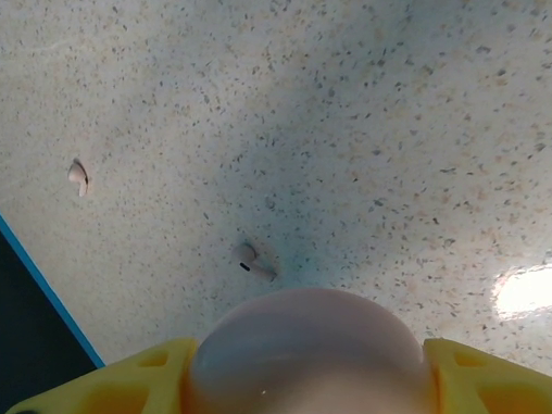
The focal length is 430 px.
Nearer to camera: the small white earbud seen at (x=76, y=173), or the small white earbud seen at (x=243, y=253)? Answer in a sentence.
The small white earbud seen at (x=243, y=253) is nearer the lens.

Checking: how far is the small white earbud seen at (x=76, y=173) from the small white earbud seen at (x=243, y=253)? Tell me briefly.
19.5 cm

